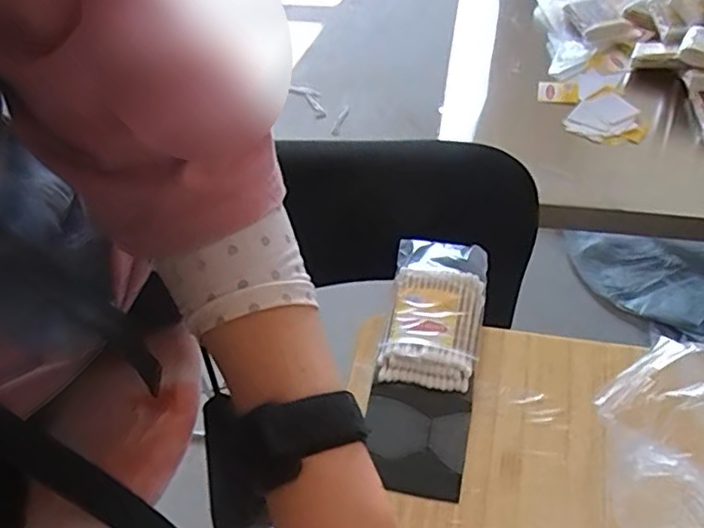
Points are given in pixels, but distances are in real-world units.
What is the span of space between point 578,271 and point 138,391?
828 mm

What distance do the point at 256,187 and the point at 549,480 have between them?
22.5 cm

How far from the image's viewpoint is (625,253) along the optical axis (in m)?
1.065

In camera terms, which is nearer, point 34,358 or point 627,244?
point 34,358

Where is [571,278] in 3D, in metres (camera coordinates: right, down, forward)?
(0.395, 0.026, 1.074)

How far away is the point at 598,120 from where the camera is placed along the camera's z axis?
2.026 feet

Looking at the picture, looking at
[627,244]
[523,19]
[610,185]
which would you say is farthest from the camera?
[627,244]

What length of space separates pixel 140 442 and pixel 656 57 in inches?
24.85

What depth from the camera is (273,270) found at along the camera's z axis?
29.2cm

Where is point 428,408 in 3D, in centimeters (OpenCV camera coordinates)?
(4.7, 8.8, 36.4)

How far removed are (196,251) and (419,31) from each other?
156.8cm

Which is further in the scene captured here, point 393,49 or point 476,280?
point 393,49

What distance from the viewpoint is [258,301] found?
28.3cm

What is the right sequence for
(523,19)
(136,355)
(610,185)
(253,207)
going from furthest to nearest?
(523,19) > (610,185) > (136,355) > (253,207)

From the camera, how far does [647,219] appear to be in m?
0.539

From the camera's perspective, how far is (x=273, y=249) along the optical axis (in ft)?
0.979

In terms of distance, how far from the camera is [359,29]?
172.3 centimetres

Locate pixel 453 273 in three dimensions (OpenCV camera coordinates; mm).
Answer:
(69, 6, 409)

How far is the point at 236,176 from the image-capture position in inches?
11.87

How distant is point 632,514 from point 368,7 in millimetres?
1826

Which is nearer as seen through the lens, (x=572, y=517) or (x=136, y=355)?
(x=572, y=517)

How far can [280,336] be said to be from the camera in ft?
0.921

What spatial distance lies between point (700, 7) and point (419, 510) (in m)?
0.638
